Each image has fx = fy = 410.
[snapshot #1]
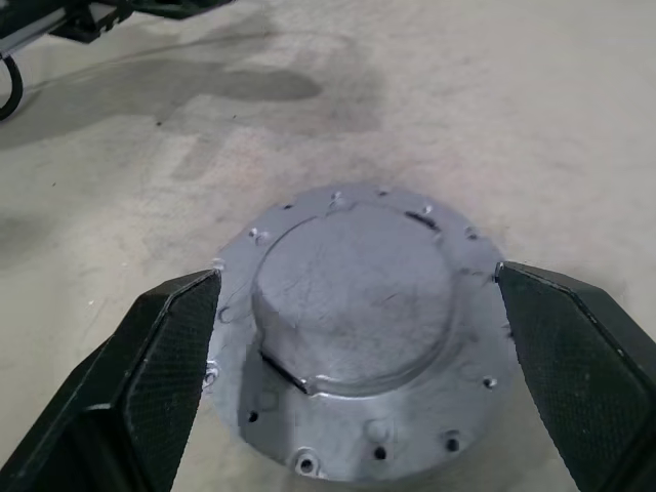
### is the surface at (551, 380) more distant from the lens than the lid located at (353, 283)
No

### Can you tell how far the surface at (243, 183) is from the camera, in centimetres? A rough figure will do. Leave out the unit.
19

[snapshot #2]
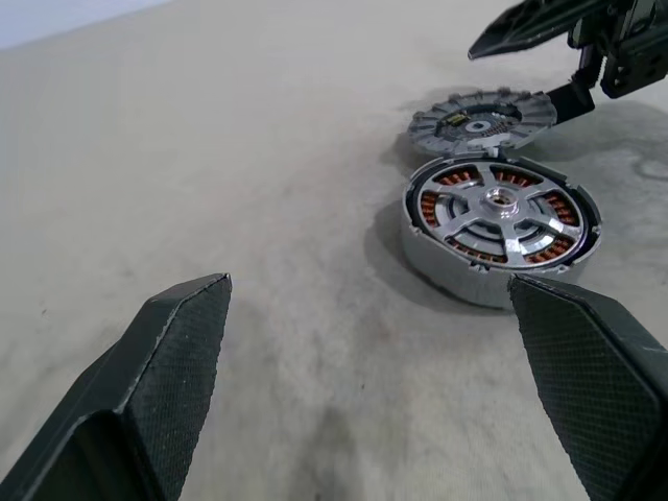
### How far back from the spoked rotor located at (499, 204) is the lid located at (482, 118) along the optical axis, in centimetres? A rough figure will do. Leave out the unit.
7

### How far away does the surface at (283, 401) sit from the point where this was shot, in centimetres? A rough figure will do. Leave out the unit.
16

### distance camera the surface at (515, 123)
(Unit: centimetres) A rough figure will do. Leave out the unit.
25

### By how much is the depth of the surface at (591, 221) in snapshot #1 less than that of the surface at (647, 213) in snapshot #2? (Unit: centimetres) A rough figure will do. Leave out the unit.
6

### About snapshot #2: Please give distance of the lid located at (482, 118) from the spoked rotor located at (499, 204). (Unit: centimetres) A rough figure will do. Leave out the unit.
9

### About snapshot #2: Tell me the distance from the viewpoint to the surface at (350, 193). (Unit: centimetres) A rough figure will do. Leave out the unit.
25

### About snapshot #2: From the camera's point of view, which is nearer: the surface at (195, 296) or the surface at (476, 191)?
surface at (195, 296)

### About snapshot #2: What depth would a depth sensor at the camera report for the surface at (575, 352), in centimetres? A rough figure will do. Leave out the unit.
8

